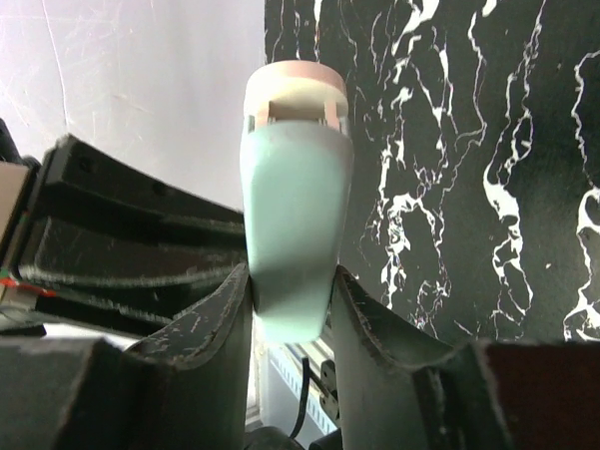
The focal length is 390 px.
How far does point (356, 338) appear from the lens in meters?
0.091

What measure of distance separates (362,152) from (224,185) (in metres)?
0.257

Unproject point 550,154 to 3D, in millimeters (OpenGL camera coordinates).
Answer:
(129, 37, -200)

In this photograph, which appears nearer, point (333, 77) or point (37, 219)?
point (333, 77)

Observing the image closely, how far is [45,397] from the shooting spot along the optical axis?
0.106 feet

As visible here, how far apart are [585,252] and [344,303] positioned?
6.05 inches

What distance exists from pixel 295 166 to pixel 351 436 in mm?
73

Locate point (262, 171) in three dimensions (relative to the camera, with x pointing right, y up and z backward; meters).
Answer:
(-0.010, 0.015, -0.107)

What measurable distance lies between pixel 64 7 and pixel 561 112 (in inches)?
17.39

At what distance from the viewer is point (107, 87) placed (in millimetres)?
427

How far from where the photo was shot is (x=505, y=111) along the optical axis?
0.217 meters

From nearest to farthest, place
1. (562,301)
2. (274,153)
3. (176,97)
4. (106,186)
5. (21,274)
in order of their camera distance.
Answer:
(274,153)
(21,274)
(106,186)
(562,301)
(176,97)

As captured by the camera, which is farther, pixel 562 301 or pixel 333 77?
pixel 562 301

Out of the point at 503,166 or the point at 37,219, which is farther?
the point at 503,166

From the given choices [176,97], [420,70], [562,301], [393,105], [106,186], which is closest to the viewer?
[106,186]

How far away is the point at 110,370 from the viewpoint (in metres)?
0.041

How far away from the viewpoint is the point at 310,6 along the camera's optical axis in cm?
35.9

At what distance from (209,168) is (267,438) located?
0.329m

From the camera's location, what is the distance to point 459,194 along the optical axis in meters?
0.253

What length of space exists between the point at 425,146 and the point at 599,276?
0.421 feet

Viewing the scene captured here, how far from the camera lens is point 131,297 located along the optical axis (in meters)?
0.174

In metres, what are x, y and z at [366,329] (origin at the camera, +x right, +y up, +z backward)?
(0.015, -0.023, -0.086)

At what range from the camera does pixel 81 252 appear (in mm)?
148
